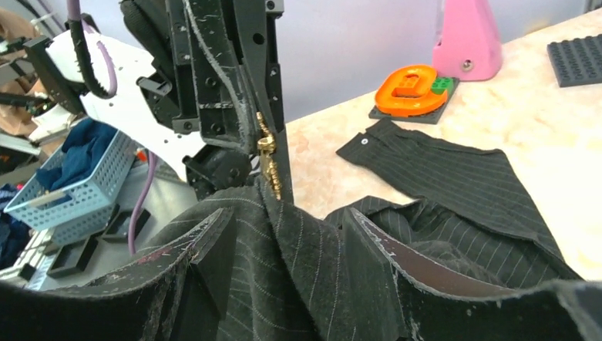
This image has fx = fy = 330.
(1) The point at (x=435, y=88) — depth? Tell me briefly.
Solution: The z-distance from the camera to the point at (x=435, y=88) is 59.8 cm.
(2) The point at (x=572, y=257) — depth? Tell me briefly.
Solution: The z-distance from the camera to the point at (x=572, y=257) is 34.9 cm.
(3) The point at (x=3, y=176) — depth? Tell me briefly.
Solution: The z-distance from the camera to the point at (x=3, y=176) is 262.9 cm.
(4) The point at (x=391, y=258) — depth? Tell me briefly.
Solution: The z-distance from the camera to the point at (x=391, y=258) is 8.8 cm.
(5) The point at (x=577, y=28) — depth? Tell me briefly.
Solution: The z-distance from the camera to the point at (x=577, y=28) is 61.8 cm.
